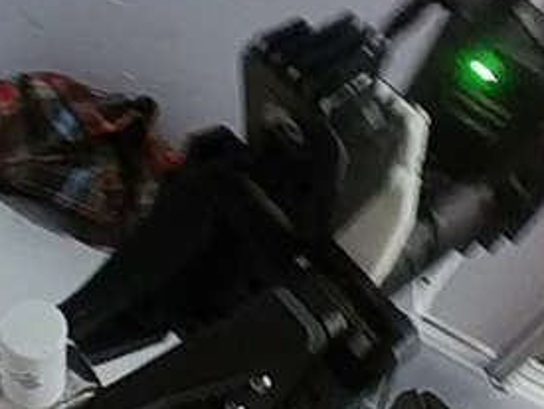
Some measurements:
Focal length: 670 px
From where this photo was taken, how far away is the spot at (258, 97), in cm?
16.0 cm
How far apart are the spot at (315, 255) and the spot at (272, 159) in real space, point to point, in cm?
4.2 cm
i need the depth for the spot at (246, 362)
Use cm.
18.0 cm
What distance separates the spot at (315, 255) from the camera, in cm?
20.5 cm
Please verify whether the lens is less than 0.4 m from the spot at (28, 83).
no
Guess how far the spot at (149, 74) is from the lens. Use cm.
76.9 cm
